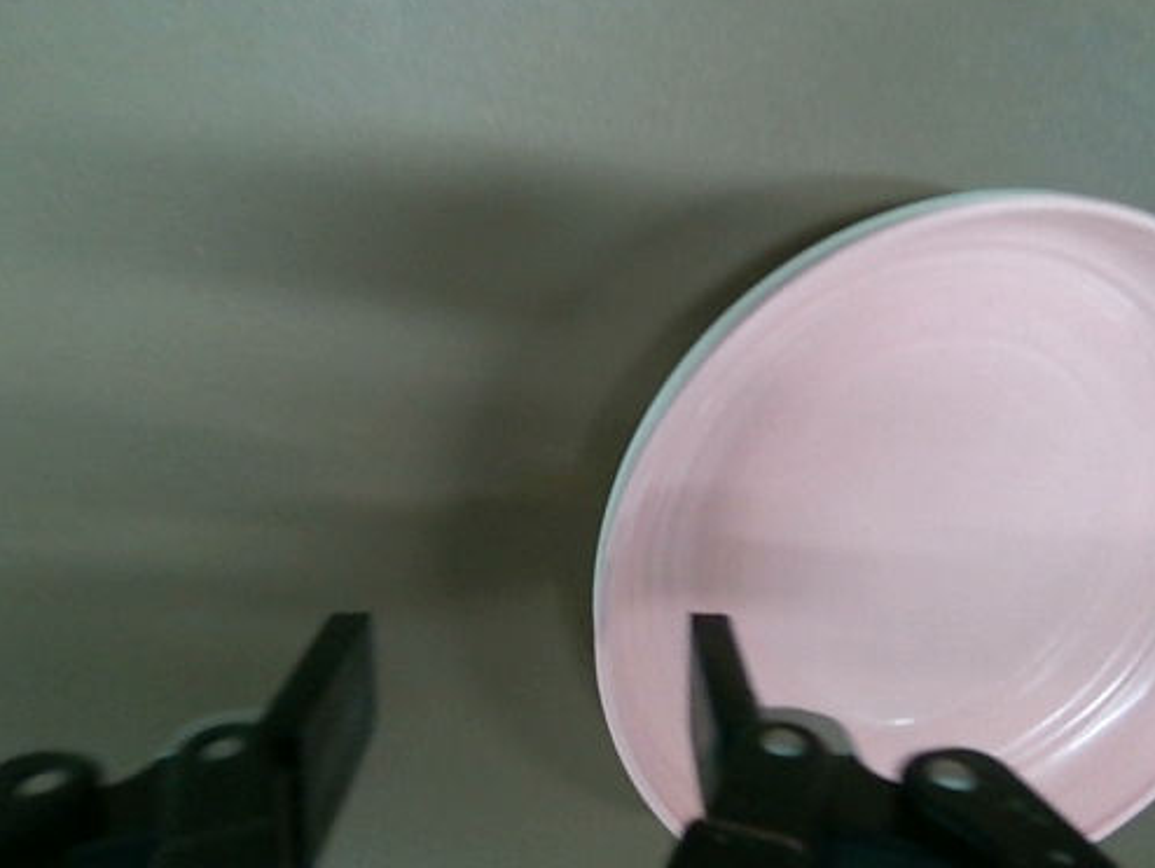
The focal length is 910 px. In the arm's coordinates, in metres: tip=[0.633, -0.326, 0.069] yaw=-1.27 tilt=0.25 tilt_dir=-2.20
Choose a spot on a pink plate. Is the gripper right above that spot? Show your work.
Pink plate: pixel (980, 469)
Where the gripper would land: (501, 479)
Offset right in the image ≈ 0.130 m
Offset up in the image ≈ -0.006 m
Image right, in the arm's axes = (cos(yaw), sin(yaw)) = (cos(-1.27), sin(-1.27)) = (0.296, -0.955)
Image up, in the arm's axes = (-sin(yaw), cos(yaw)) = (0.955, 0.296)
Move = offset right × image right + offset up × image up = 0.130 × (0.296, -0.955) + (-0.006) × (0.955, 0.296) = (0.033, -0.126) m
Goal = tip + move = (0.633, -0.326) + (0.033, -0.126) = (0.666, -0.452) m
Length of the move = √(0.033² + (-0.126)²) = 0.130 m
Lined up (within 0.02 m)? 0.130 ≥ 0.02, so no
